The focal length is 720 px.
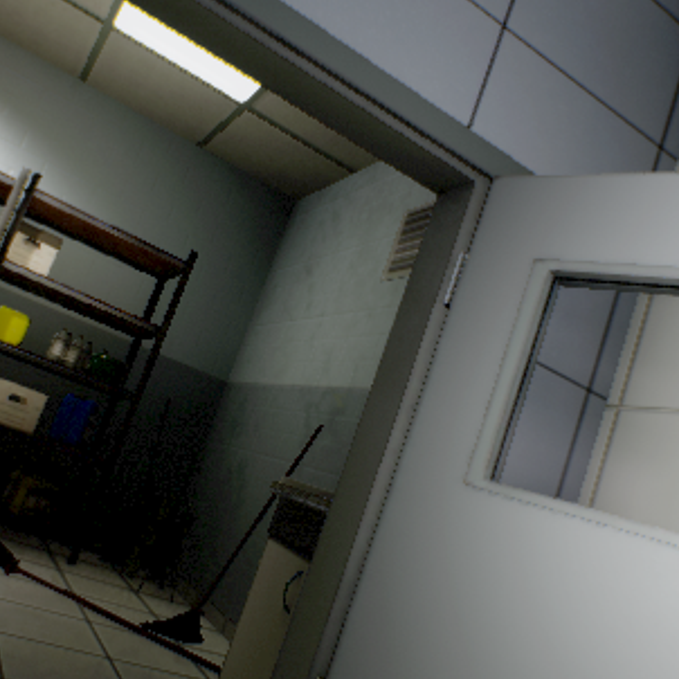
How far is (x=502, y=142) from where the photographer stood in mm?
2478

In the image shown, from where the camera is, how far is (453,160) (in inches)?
93.0

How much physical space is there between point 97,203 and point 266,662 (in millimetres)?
4029

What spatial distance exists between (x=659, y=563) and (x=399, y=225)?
3088mm

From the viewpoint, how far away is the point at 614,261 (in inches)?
78.8

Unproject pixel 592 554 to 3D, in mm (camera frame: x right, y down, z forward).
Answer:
(591, 514, 1743)

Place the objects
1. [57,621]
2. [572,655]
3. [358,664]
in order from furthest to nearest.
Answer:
[57,621] → [358,664] → [572,655]

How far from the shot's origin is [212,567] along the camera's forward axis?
471 centimetres

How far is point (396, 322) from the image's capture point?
2453 millimetres

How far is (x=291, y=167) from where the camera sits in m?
5.67

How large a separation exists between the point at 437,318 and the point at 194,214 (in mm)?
3934

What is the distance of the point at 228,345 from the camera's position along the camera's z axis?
592 centimetres

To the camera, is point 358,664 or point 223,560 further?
point 223,560

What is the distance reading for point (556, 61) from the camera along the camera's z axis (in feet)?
8.57

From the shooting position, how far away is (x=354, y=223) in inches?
199

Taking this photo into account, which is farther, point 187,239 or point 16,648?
point 187,239

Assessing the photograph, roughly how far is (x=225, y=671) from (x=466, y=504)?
1472 mm

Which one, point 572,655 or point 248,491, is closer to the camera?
point 572,655

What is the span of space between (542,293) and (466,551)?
2.44 feet

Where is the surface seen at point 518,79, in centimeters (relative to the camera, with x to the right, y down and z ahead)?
(58, -86, 252)

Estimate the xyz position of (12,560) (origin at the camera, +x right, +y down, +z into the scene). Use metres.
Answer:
(-1.76, 1.19, 3.64)

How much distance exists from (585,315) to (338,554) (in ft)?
4.04

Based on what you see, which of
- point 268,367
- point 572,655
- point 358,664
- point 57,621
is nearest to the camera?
point 572,655
